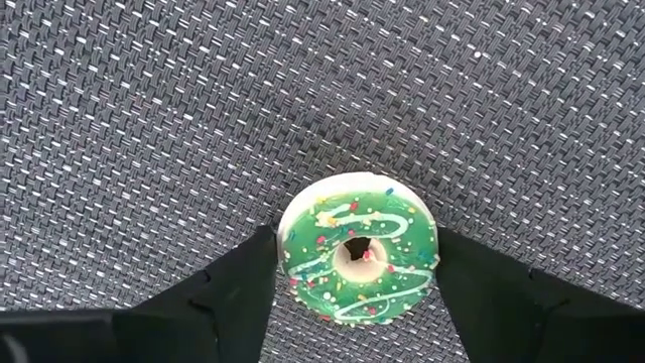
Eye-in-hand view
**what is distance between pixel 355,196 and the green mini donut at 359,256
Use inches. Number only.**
0.9

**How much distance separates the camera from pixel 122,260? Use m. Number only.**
0.120

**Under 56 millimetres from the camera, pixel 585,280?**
No.

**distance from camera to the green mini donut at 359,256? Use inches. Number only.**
3.9

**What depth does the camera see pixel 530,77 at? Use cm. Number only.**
9.2

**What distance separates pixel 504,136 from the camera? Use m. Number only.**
0.098

